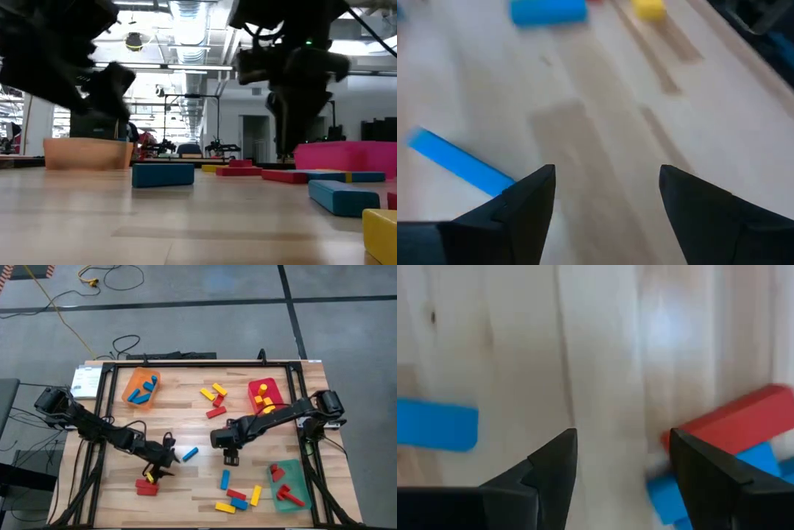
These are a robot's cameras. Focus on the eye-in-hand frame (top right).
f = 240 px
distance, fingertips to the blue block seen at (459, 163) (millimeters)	98
